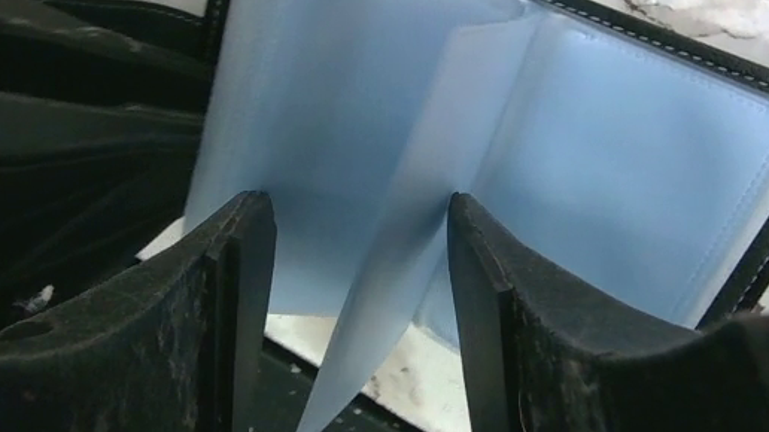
The card holder located at <426, 78> is located three centimetres from the end effector's fingertips.
